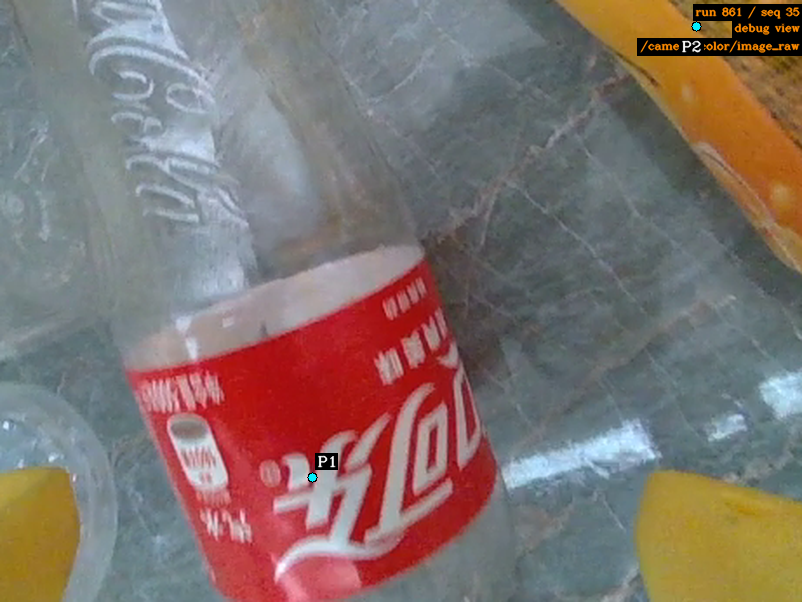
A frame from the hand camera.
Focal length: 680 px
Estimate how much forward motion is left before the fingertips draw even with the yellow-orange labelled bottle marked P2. Approximately 0.026 m
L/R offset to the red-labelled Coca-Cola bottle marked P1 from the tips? Left: 0.007 m
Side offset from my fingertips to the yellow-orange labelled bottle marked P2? Right: 0.046 m
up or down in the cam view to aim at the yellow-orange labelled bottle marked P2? Up
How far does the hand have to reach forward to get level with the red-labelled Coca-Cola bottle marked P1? Approximately 0.011 m
